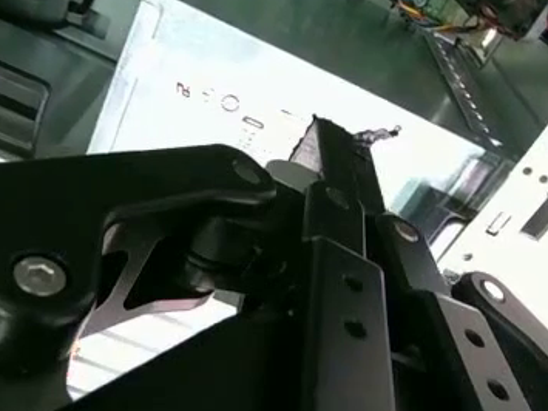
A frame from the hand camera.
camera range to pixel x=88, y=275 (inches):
3
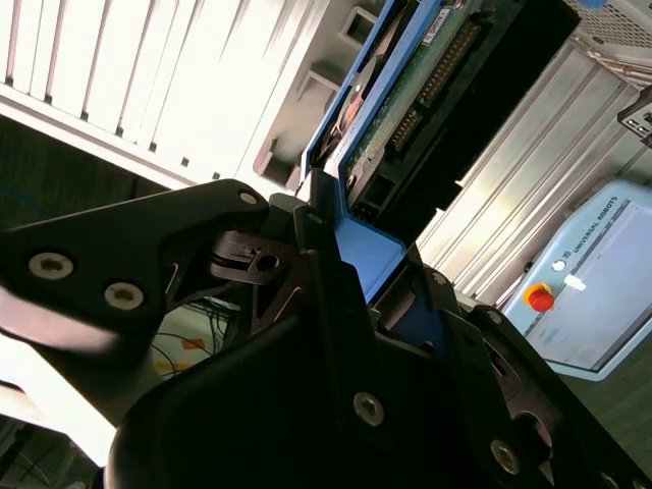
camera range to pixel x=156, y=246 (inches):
3
